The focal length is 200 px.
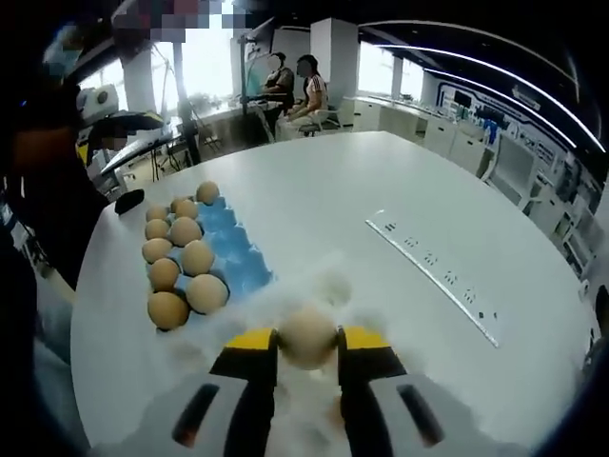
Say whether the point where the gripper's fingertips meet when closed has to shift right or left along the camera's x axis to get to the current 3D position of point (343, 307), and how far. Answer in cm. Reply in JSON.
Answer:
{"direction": "right", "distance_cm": 2.3}

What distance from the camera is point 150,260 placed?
0.622 feet

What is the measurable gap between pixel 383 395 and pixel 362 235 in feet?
0.825

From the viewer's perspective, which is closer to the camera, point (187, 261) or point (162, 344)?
point (162, 344)

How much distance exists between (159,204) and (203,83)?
12.847 ft

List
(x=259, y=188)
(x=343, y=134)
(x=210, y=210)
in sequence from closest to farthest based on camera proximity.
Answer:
1. (x=210, y=210)
2. (x=259, y=188)
3. (x=343, y=134)

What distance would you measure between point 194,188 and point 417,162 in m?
0.625

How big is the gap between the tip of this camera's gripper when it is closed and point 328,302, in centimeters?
5.2

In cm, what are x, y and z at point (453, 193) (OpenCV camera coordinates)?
(36.9, -10.3, 39.9)

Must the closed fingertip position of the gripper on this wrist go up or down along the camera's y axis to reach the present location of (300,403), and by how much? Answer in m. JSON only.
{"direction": "down", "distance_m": 0.070}

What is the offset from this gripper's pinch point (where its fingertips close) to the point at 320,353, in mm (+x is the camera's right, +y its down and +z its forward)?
(-4, 11, -31)

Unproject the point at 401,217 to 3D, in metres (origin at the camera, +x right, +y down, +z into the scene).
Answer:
(0.162, -0.029, 0.319)

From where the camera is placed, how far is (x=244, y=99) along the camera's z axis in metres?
1.330

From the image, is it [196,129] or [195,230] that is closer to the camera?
[195,230]

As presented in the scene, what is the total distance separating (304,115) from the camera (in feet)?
5.700

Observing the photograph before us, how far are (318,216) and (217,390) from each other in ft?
0.934

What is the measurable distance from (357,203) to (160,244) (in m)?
0.316

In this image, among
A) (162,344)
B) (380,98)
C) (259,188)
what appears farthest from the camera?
(380,98)

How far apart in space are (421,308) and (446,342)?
0.054m

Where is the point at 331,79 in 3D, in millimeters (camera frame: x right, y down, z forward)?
(485, -3030, 3043)

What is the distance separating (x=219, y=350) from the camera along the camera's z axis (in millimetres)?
137

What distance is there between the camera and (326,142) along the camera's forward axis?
2.011ft

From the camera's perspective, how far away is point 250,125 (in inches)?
70.11

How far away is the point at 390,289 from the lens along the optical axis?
216 millimetres

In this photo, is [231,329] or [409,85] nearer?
[231,329]

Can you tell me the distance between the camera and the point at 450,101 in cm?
397.2

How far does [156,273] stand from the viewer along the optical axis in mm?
169
